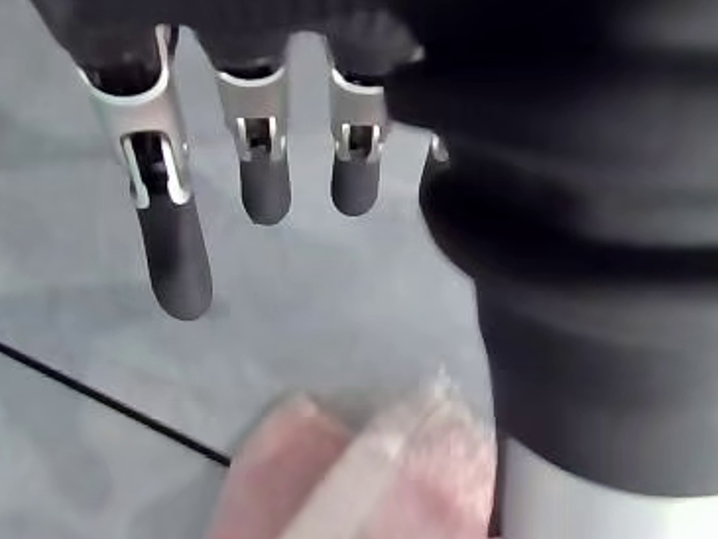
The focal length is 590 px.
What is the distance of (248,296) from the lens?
0.833ft

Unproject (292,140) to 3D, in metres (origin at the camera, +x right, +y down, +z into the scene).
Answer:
(-0.030, -0.055, 0.259)

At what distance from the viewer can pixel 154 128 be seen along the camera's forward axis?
0.121 metres

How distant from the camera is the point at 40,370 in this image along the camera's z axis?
283 millimetres

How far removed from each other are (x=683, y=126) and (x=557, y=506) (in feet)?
0.144

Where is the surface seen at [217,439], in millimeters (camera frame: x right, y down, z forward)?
(-60, 72, 246)

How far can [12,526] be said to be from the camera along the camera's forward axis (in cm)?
27.1

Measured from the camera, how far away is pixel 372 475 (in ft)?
0.706

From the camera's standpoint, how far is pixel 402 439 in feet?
0.702

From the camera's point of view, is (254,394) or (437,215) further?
(254,394)

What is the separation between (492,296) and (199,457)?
0.711 feet

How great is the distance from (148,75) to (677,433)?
10.3cm

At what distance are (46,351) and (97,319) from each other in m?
0.032

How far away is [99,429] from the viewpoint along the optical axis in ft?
0.876

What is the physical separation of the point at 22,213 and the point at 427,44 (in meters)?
0.296

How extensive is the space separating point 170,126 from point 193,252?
3.0 cm

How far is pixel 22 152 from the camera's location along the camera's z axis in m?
0.306

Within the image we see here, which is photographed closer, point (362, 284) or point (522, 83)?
point (522, 83)

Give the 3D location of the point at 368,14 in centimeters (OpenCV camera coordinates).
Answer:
(0.1, -3.5, 8.4)

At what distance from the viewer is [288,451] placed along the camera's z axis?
0.230m
